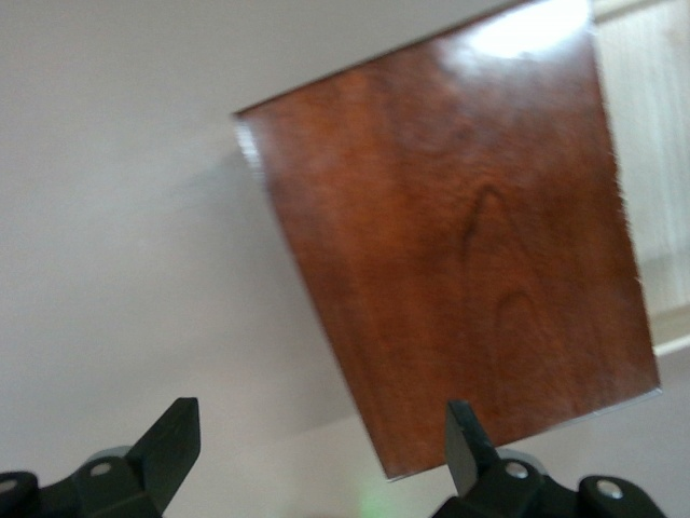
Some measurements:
Q1. How far forward along the gripper's pointing direction does the box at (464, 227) sit relative to the gripper's fingertips?
A1. 6.5 in

Q2. what's the in-plane offset to the box from the tool tip's line
A2. 3.9 in to the right, 3.0 in up

